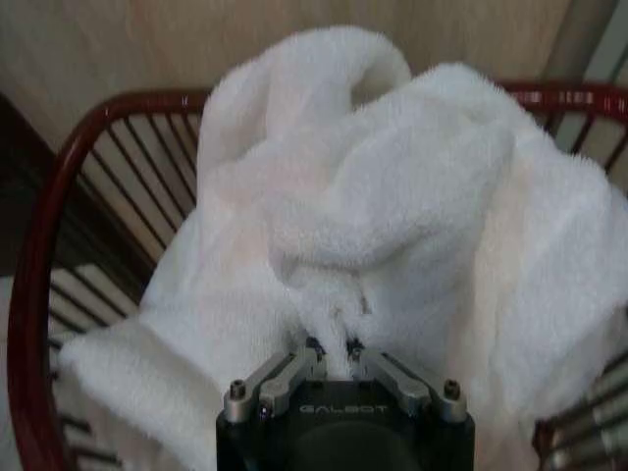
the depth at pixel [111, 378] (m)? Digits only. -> 0.186
